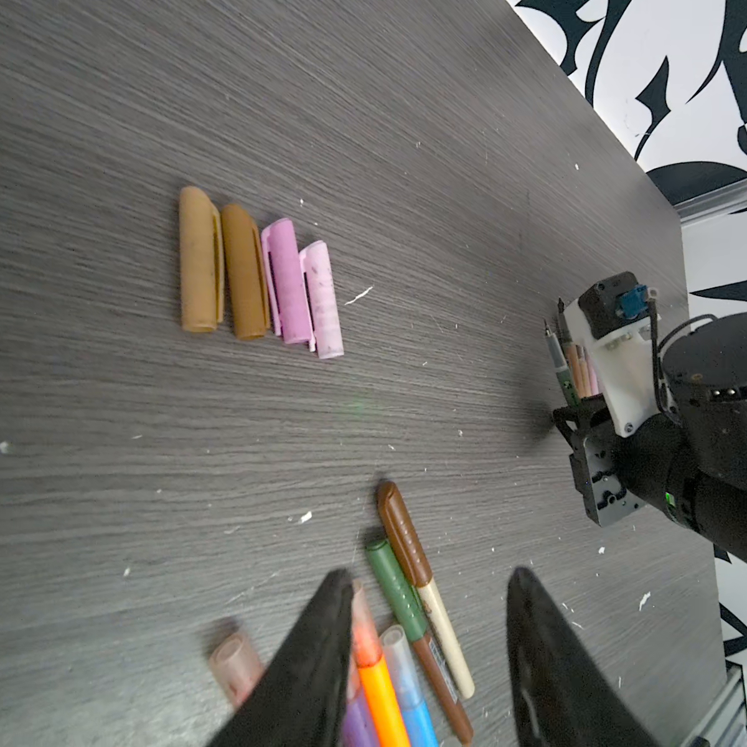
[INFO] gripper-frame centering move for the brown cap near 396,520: left 0.6 inches, down 3.6 inches
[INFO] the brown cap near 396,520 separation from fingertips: 5.6 inches
